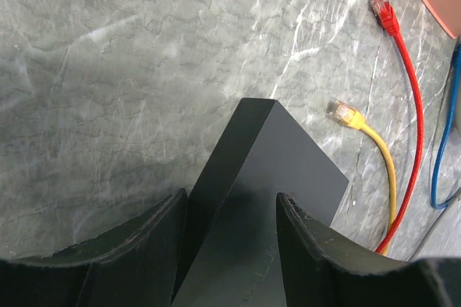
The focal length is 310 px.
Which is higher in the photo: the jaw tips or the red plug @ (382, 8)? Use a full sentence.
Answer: The red plug @ (382, 8) is higher in the photo.
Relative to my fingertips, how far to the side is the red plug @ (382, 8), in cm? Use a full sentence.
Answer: In the left-right direction, the red plug @ (382, 8) is displaced from the claw by 11.6 cm to the right.
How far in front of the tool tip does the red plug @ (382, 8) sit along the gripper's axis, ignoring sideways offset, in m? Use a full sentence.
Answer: To be level with the red plug @ (382, 8), the gripper must still advance 0.169 m.
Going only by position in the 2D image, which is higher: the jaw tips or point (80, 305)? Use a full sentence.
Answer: In the 2D image, the jaw tips appear higher than point (80, 305).
